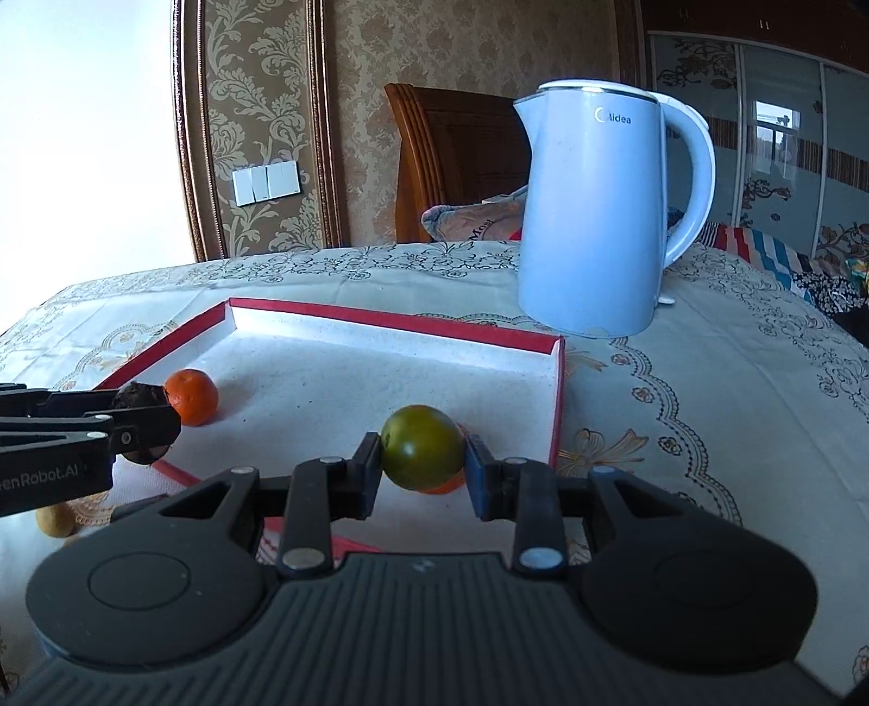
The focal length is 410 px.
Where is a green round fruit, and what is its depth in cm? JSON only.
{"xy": [422, 446], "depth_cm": 12.7}
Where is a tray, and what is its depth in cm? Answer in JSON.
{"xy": [390, 321], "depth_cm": 32.6}
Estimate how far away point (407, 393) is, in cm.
28.5
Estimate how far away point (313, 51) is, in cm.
84.5
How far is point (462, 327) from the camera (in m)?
0.307
